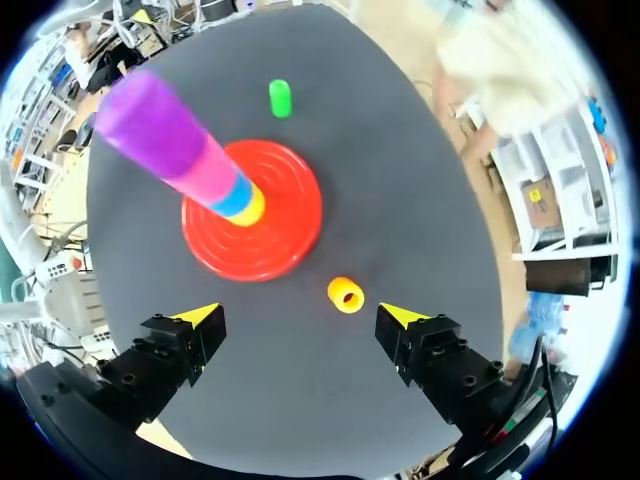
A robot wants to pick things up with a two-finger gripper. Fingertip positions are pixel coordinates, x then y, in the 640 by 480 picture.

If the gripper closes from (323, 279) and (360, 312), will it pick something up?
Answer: Yes

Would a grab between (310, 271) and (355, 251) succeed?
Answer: No

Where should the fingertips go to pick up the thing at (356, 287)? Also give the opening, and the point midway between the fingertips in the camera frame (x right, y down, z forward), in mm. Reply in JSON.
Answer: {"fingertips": [[325, 308], [362, 277]], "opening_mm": 50, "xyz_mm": [38, 62, 212]}

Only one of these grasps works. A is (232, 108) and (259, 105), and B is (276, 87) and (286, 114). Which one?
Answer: B

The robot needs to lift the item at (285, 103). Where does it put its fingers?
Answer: [[264, 104], [299, 98]]

